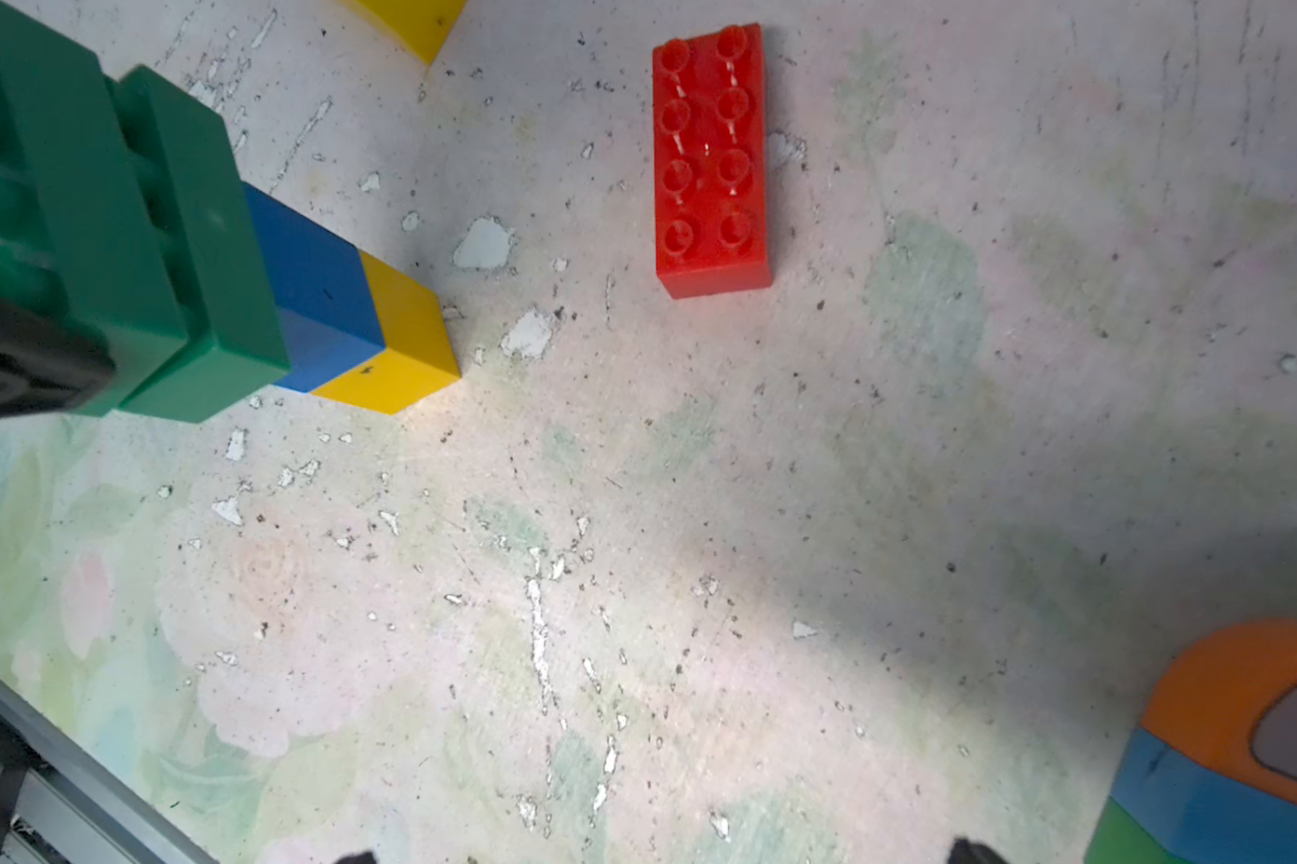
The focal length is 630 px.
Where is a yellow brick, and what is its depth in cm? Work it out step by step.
Pixel: (388, 384)
Endpoints: (377, 410), (420, 284)
Size in pixels = sqrt((420 - 377)^2 + (410 - 284)^2) = 133 px
Real size: about 4.2 cm
Distance from the camera = focal length * real size / size in pixels = 630 * 4.2 / 133 = 19.9 cm
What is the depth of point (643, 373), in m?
0.203
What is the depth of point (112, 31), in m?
0.273
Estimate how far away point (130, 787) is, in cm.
26.5
